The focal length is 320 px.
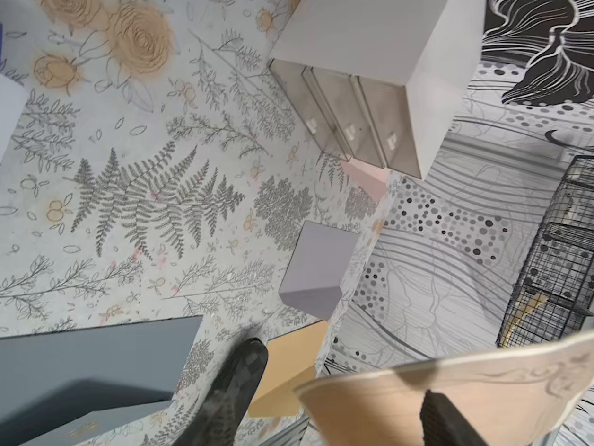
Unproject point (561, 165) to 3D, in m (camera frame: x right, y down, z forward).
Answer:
(0.562, -0.114, 0.635)

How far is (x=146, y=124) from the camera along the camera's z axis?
0.251 metres

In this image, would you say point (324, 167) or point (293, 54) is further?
point (324, 167)

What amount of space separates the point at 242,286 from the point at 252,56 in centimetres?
24.7

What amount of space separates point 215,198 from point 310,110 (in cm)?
13.2

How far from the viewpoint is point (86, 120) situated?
0.221m

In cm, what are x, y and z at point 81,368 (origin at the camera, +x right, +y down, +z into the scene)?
(-17.8, 11.3, 28.0)

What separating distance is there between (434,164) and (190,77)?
0.688m

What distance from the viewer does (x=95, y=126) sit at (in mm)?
226

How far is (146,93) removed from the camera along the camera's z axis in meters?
0.243

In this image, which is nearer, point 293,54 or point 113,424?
point 293,54

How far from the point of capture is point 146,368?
335mm

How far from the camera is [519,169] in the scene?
694 millimetres

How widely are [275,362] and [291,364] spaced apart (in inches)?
2.48

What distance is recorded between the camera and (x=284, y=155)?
1.265 ft

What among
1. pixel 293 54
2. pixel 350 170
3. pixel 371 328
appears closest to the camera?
pixel 293 54

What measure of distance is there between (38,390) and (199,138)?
22.1cm

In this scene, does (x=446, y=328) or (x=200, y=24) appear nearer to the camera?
(x=200, y=24)

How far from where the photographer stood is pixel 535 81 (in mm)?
479

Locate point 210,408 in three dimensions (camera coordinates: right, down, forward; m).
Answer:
(-0.022, 0.045, 0.085)

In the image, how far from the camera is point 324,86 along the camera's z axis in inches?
11.64

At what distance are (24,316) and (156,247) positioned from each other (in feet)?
0.313

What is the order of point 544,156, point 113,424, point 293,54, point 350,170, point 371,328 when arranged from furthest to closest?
point 371,328, point 544,156, point 350,170, point 113,424, point 293,54
